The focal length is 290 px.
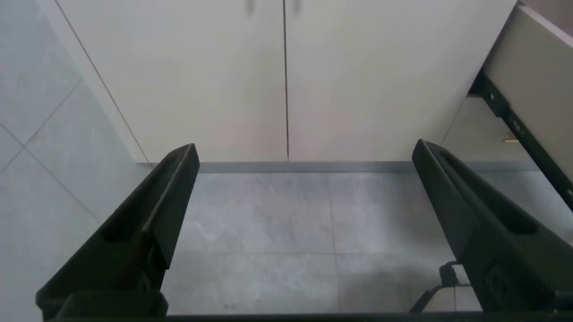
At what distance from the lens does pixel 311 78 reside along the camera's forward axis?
0.650 metres

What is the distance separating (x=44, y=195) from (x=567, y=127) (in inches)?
35.95

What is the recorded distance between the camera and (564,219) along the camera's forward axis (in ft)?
2.840

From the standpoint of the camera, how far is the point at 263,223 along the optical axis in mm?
884

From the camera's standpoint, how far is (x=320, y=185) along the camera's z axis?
967 millimetres

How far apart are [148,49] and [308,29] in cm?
33.1

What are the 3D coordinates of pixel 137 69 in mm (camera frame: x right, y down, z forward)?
(-326, -206, 631)

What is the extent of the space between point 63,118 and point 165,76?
0.727ft

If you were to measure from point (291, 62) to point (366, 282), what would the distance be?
1.917ft

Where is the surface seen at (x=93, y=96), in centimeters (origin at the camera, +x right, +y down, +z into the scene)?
(-45.8, -16.0, 68.1)

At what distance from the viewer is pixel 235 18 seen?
548 mm

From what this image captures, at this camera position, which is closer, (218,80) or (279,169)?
(218,80)

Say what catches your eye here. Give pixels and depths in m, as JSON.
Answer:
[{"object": "open drawer", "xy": [537, 80], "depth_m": 0.504}, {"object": "closed cabinet doors", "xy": [180, 80], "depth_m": 0.655}]

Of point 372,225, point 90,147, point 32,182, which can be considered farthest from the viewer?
point 372,225

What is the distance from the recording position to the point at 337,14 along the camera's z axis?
0.541 meters

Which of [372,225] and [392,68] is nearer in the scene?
[392,68]

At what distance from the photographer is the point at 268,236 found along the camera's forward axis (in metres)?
0.855

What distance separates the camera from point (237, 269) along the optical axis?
792 millimetres
